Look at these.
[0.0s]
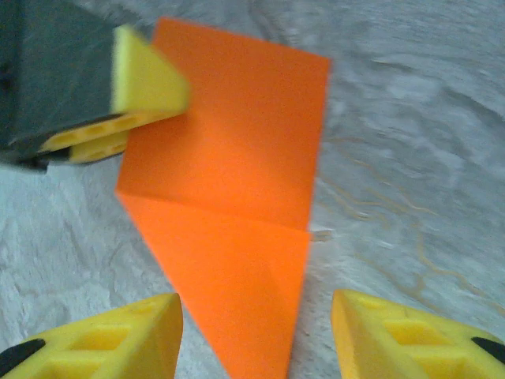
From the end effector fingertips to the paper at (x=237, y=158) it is 8.1 centimeters.
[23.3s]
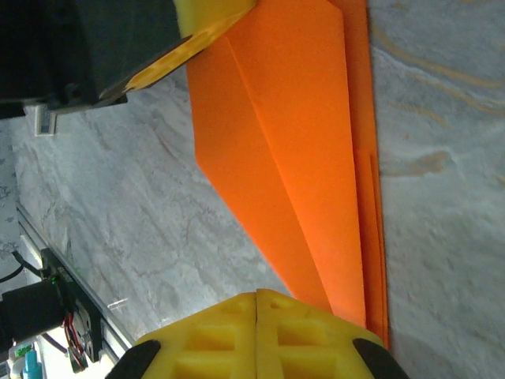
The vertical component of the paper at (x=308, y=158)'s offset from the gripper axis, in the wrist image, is 3.3 centimeters up.
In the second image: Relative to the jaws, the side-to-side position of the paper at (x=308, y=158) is 2.0 centimeters right.
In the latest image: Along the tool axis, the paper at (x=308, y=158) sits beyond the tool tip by 4.1 centimeters.
